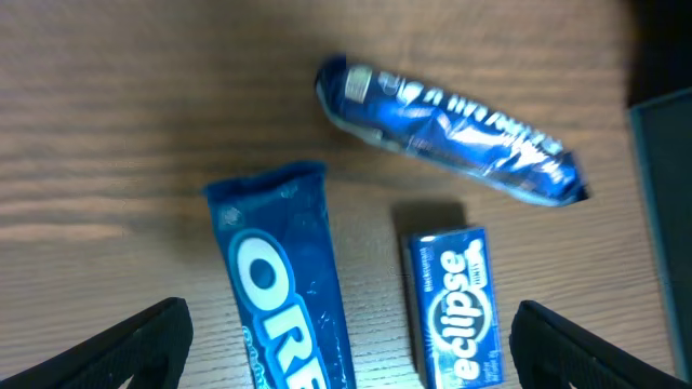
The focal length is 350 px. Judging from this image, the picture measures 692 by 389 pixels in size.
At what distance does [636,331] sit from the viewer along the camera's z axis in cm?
20.3

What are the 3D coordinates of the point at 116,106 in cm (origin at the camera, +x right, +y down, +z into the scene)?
(-11.3, -4.3, 16.9)

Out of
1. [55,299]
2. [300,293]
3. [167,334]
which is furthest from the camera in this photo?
[55,299]

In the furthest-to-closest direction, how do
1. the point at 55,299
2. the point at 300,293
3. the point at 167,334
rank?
the point at 55,299
the point at 300,293
the point at 167,334

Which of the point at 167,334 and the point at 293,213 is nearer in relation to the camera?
the point at 167,334

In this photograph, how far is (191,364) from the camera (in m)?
0.17

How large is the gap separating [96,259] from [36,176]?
0.05 m

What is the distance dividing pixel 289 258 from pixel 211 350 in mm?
73

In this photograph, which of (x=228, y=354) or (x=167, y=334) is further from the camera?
(x=228, y=354)

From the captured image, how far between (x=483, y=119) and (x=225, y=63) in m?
0.13

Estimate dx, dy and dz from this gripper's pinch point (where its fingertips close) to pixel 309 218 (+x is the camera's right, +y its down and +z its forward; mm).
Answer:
(-15, -24, 51)

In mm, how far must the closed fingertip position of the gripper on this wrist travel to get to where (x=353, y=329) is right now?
93

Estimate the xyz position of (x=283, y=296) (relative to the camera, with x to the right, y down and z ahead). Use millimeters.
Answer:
(-26, 41, 139)

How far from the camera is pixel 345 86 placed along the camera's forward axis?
0.16 m

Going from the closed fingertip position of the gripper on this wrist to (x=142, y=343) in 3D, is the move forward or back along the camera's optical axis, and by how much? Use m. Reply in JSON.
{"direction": "back", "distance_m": 0.021}

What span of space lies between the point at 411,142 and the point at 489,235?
0.233ft

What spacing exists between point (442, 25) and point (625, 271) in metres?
0.18

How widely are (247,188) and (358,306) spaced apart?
84 millimetres

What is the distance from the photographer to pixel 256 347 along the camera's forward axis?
140 millimetres

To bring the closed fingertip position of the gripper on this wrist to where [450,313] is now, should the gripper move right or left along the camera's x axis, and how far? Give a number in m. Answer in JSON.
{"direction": "right", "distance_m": 0.049}

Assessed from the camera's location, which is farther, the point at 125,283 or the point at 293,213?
the point at 125,283

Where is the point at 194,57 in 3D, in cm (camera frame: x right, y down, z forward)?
(-7.7, -6.9, 17.5)

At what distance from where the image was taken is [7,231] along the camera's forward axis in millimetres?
161

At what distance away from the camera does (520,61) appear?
0.651 feet

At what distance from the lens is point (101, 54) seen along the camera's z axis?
6.67 inches

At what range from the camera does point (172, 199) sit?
0.561ft

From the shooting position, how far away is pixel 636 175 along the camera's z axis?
20.6 centimetres
